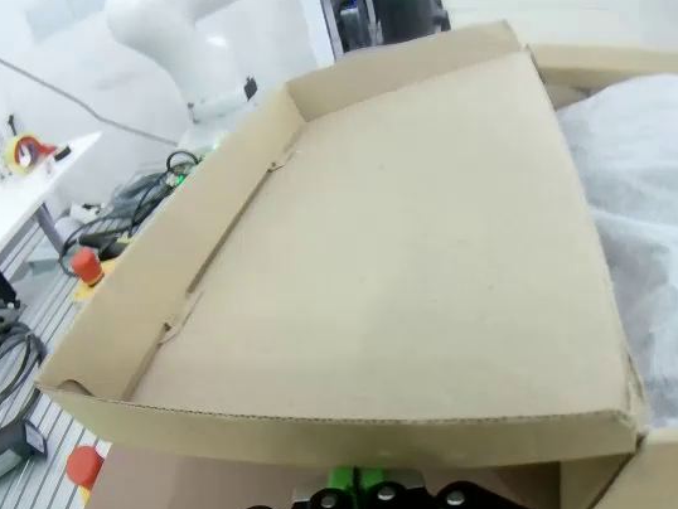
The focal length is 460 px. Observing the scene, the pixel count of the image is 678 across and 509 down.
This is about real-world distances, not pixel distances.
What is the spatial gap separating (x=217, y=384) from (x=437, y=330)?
84 mm

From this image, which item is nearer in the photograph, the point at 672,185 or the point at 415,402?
the point at 415,402

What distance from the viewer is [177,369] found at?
181mm

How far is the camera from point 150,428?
0.131 metres

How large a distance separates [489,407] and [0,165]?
4.565 ft

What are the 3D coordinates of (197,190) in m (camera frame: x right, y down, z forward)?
(-0.080, -0.036, 0.248)

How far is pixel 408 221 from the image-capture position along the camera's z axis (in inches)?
7.56

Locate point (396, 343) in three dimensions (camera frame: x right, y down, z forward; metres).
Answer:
(0.018, 0.028, 0.143)

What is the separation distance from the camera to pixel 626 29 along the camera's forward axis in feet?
1.383

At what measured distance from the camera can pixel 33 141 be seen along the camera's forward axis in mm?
1020

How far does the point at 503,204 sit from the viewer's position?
17.1 cm

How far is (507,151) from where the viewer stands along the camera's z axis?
199mm

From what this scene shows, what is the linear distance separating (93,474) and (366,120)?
35.7 centimetres

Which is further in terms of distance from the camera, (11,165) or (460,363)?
(11,165)

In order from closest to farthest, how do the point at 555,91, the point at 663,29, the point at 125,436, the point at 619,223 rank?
the point at 125,436 → the point at 619,223 → the point at 555,91 → the point at 663,29

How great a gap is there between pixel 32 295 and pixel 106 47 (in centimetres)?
147.6

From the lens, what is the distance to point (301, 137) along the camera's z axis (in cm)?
37.7

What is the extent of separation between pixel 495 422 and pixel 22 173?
130.9cm

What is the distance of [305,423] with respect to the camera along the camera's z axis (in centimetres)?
10.3

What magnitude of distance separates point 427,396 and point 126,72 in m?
2.161

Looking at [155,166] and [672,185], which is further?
[155,166]

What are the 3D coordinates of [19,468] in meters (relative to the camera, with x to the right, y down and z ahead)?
(-0.413, 0.263, 0.435)

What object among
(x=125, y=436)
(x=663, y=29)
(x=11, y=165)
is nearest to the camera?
(x=125, y=436)
